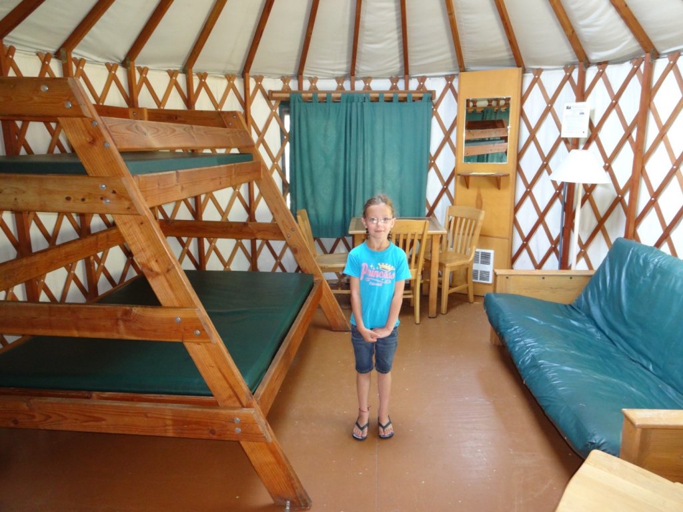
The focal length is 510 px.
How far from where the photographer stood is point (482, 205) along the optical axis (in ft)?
13.3

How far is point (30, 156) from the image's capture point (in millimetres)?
2018

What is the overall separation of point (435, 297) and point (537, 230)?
43.4 inches

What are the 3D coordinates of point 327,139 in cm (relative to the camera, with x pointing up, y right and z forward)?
(96, -11, 416)

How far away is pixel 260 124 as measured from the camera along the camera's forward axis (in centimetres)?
423

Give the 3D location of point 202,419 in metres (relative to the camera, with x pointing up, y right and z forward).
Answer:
(-0.54, -0.46, 1.68)

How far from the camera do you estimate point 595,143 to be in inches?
144

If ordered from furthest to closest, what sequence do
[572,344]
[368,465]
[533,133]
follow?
[533,133]
[572,344]
[368,465]

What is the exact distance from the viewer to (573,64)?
369cm

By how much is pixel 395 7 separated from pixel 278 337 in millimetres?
2521

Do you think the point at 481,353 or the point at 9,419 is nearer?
the point at 9,419

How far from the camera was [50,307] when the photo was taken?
1.60m

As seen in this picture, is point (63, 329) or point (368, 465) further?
point (368, 465)

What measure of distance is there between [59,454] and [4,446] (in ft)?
0.87

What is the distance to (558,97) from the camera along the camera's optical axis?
379 cm

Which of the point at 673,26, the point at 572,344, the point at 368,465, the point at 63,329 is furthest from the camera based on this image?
the point at 673,26

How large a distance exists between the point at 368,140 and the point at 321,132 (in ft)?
1.27

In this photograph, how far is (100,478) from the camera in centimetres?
186

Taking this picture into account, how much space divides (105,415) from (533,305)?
217 centimetres

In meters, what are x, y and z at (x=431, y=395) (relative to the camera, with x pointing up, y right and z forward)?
(-0.68, 0.44, 2.49)

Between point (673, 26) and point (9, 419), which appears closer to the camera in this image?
point (9, 419)

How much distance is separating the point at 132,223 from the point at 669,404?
195 cm

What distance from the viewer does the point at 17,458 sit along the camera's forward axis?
6.48 feet
